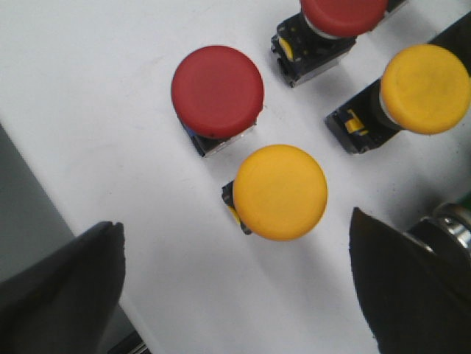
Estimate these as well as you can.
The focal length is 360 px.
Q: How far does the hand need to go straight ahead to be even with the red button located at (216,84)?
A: About 5.5 centimetres along the axis.
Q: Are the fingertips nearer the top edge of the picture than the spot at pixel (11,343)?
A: Yes.
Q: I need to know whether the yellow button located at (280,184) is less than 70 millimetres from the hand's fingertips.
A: Yes
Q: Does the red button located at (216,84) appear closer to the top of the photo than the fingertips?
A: Yes.
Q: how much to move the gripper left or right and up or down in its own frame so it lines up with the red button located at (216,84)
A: Move 0.7 centimetres to the left and 4.9 centimetres up.
